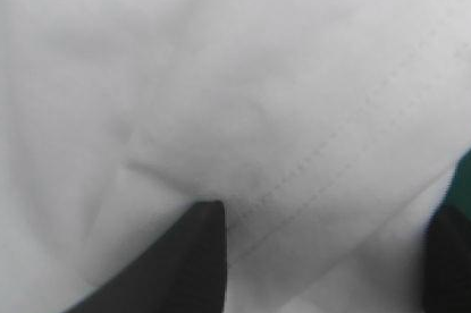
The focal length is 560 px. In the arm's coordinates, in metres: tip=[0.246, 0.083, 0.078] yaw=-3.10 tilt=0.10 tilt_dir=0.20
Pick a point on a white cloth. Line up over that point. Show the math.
White cloth: at (280, 35)
Going straight down, the gripper lands at: (325, 244)
Error right in the picture ≈ -0.010 m
Error up in the picture ≈ 0.046 m
Picture right, in the arm's axes = (cos(yaw), sin(yaw)) = (cos(-3.10), sin(-3.10)) = (-0.999, -0.042)
Picture up, in the arm's axes = (-sin(yaw), cos(yaw)) = (0.042, -0.999)
Move = error right × picture right + error up × picture up = -0.010 × (-0.999, -0.042) + 0.046 × (0.042, -0.999) = (0.012, -0.046) m
Goal = tip + move = (0.246, 0.083) + (0.012, -0.046) = (0.258, 0.037) m
Length of the move = √(0.012² + (-0.046)²) = 0.048 m
Lined up to begin with (within 0.02 m)? 0.048 ≥ 0.02, so no
